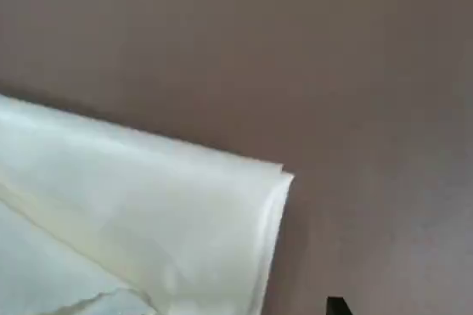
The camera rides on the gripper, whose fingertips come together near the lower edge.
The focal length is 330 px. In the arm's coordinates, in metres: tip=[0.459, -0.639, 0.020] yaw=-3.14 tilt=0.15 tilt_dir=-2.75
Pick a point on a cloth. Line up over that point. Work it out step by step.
Cloth: at (154, 227)
Going straight down, the gripper lands at: (232, 301)
Offset right in the image ≈ -0.035 m
Offset up in the image ≈ 0.037 m
Image right, in the arm's axes = (cos(yaw), sin(yaw)) = (cos(-3.14), sin(-3.14)) = (-1.000, -0.002)
Image up, in the arm's axes = (-sin(yaw), cos(yaw)) = (0.002, -1.000)
Move = offset right × image right + offset up × image up = -0.035 × (-1.000, -0.002) + 0.037 × (0.002, -1.000) = (0.035, -0.037) m
Target = tip + move = (0.459, -0.639) + (0.035, -0.037) = (0.494, -0.676) m
Distance to move = √(0.035² + (-0.037)²) = 0.051 m
Lined up before the move (within 0.02 m)? 0.051 ≥ 0.02, so no
